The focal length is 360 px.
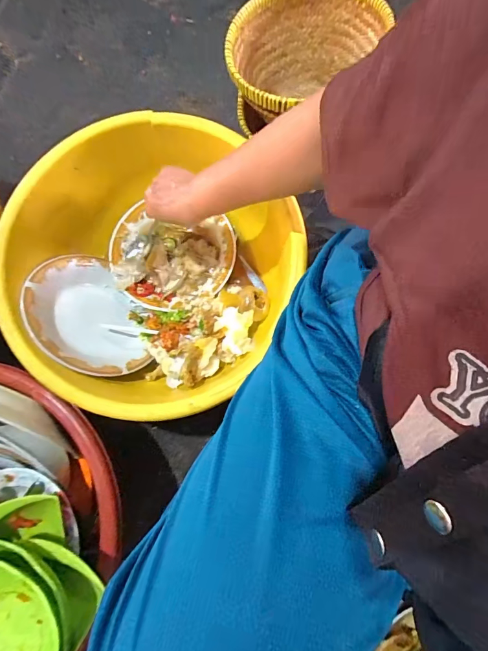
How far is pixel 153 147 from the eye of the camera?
56.8 cm

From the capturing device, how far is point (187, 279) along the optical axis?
0.649 meters

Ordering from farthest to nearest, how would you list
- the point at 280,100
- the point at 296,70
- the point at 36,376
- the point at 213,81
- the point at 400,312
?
the point at 213,81, the point at 296,70, the point at 36,376, the point at 280,100, the point at 400,312

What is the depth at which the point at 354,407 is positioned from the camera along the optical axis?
0.947 ft

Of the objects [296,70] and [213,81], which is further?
[213,81]

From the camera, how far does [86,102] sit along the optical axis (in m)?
0.750

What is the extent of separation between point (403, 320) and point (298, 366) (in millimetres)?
130

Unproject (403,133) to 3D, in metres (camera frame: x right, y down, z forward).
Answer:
(0.088, -0.105, 0.195)

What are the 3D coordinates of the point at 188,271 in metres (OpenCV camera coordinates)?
(-0.100, -0.098, 0.650)

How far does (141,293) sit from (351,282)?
415 mm

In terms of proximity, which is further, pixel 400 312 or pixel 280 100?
pixel 280 100

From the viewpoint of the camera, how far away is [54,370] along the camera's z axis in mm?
490

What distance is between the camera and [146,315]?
0.640m

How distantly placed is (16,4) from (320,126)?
90.3cm

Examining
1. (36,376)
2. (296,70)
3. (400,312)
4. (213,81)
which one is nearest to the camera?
(400,312)

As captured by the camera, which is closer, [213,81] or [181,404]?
[181,404]

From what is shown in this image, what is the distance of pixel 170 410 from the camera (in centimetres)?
46.8

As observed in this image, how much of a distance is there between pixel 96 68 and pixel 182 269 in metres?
0.499

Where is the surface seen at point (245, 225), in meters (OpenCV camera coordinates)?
(0.003, -0.179, 0.645)

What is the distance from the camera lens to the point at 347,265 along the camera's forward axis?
34.5cm

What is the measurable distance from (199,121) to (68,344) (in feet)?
1.245

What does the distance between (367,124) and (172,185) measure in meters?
0.319

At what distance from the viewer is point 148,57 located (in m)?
0.758
